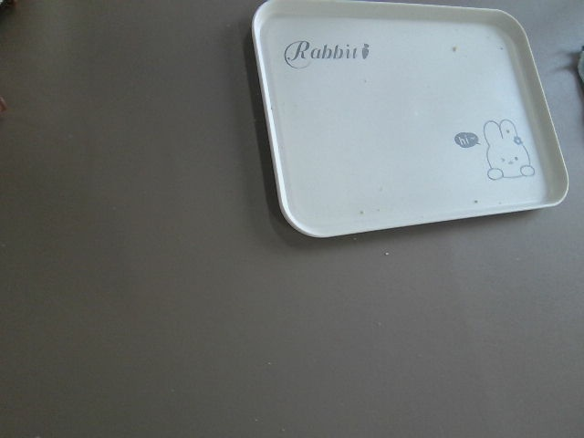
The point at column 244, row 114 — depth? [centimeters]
Approx. 35.8 centimeters
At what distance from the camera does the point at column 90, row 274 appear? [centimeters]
Approx. 29.7 centimeters
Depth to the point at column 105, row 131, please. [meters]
Approx. 0.322 meters
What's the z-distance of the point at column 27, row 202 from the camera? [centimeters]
Approx. 29.6 centimeters
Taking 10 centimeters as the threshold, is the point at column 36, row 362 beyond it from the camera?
Yes
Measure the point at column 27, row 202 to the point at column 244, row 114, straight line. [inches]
Approx. 6.9 inches
